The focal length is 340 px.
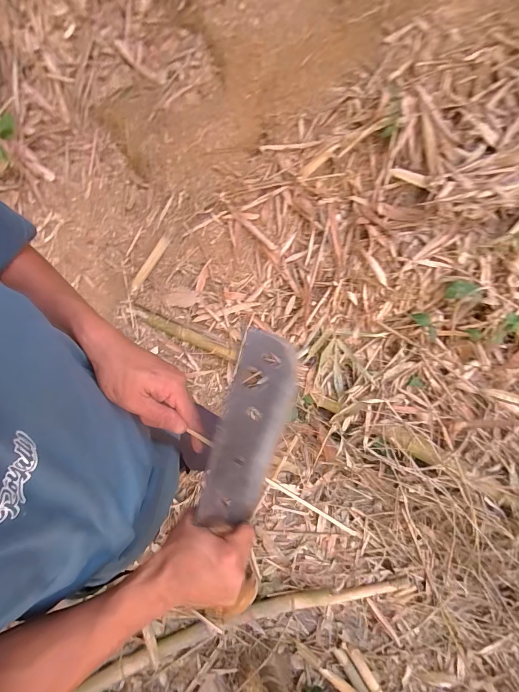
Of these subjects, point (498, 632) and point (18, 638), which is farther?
point (498, 632)

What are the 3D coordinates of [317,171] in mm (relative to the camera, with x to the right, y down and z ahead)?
(173, -544, 1256)

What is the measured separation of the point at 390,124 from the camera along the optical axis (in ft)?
3.89

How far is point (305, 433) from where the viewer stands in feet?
4.47

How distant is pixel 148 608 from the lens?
0.957 ft

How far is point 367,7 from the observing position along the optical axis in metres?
1.19

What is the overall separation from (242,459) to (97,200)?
1.40 meters

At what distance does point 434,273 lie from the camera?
123.2 centimetres

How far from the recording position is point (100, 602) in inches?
11.26

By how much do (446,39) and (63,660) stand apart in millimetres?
1580

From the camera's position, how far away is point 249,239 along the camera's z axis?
4.203ft

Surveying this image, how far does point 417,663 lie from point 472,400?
1.06 metres

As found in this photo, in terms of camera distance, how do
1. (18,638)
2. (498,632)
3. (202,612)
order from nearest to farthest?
(18,638) → (202,612) → (498,632)

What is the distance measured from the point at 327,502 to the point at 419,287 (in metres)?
0.88

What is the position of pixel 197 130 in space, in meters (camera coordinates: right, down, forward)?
(-0.236, -0.717, 1.295)

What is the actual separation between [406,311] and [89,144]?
4.373 feet

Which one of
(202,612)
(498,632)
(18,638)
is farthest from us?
(498,632)

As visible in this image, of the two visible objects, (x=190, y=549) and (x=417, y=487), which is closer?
(x=190, y=549)

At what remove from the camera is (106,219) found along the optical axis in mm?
1354

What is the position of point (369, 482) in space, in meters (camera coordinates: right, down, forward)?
(0.442, 0.589, 1.373)

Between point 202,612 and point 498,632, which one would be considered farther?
point 498,632

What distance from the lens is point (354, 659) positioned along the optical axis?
117.2 centimetres

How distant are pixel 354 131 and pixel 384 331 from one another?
638 millimetres
